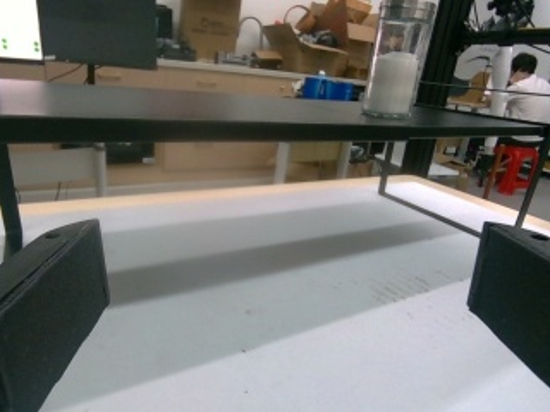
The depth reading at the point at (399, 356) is 317 mm.
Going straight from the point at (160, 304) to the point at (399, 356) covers 213 mm.
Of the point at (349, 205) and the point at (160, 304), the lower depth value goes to the point at (160, 304).
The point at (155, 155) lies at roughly 2823 mm from the camera.
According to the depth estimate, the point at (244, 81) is 2998 mm from the camera.
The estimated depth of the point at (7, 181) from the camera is 398 mm.
